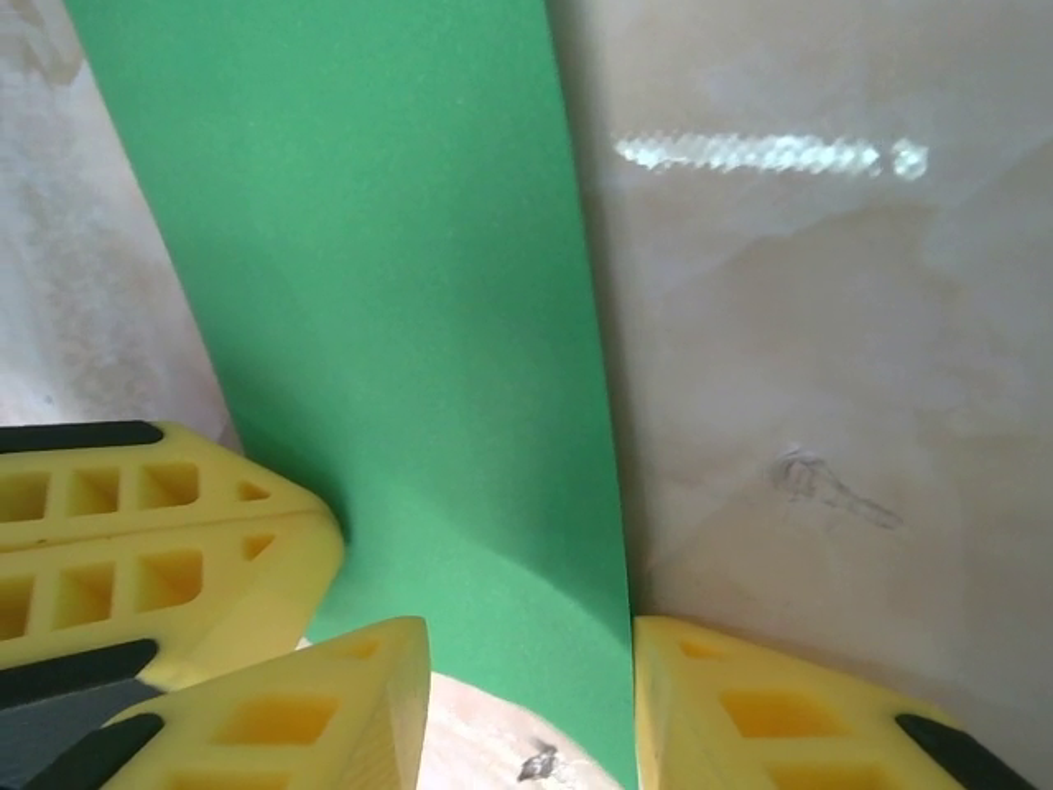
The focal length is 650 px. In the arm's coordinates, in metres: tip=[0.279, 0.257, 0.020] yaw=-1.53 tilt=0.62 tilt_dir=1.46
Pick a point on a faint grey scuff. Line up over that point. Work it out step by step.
Faint grey scuff: pixel (831, 486)
Spot straight below the gripper: (567, 610)
Error right in the picture ≈ 0.033 m
Error up in the picture ≈ 0.032 m
Picture right, in the arm's axes = (cos(yaw), sin(yaw)) = (cos(-1.53), sin(-1.53)) = (0.041, -0.999)
Picture up, in the arm's axes = (-sin(yaw), cos(yaw)) = (0.999, 0.041)
Move = error right × picture right + error up × picture up = 0.033 × (0.041, -0.999) + 0.032 × (0.999, 0.041) = (0.033, -0.032) m
Target = tip + move = (0.279, 0.257) + (0.033, -0.032) = (0.312, 0.225) m
Length of the move = √(0.033² + (-0.032)²) = 0.046 m
Lined up before moving (within 0.02 m)? 0.046 ≥ 0.02, so no
